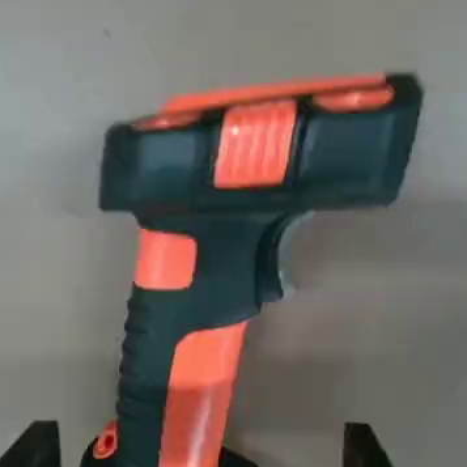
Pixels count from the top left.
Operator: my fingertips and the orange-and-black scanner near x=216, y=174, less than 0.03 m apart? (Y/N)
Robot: N
